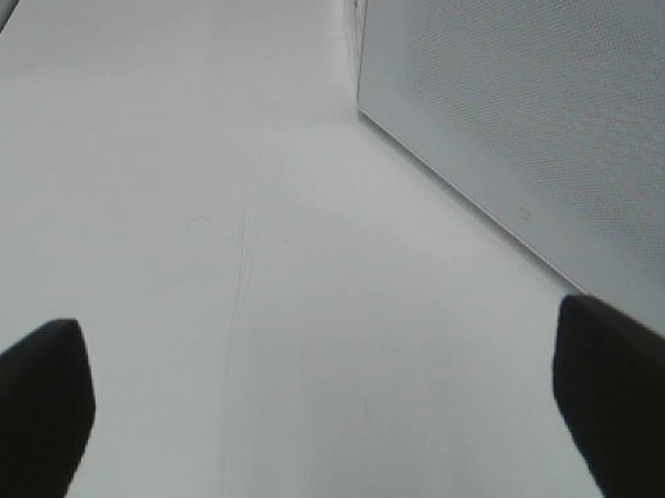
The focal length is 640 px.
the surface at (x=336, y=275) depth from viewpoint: 0.439 m
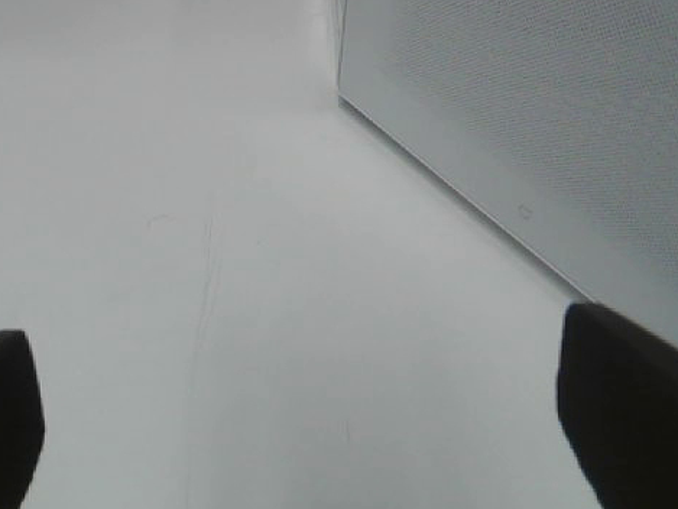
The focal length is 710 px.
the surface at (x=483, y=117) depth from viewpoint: 0.425 m
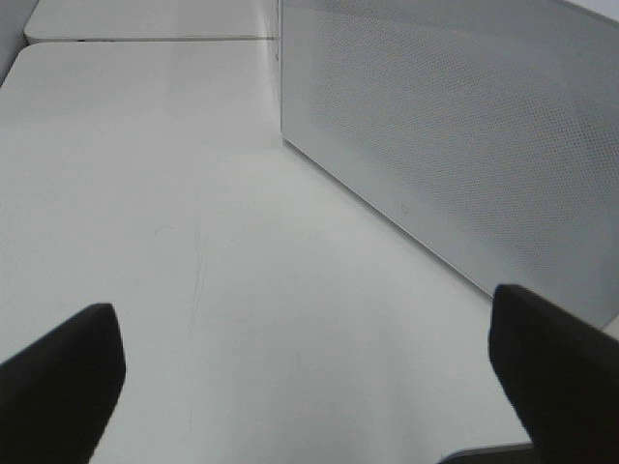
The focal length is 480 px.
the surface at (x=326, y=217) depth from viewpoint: 0.472 m
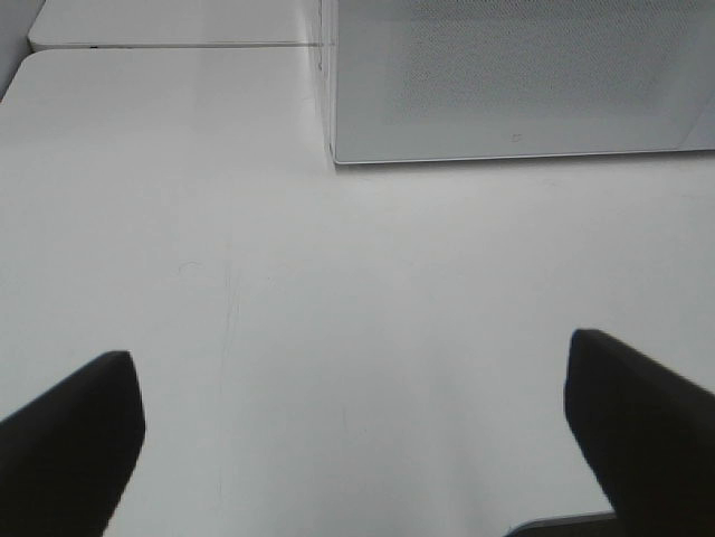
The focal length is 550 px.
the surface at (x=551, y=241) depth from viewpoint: 0.488 m
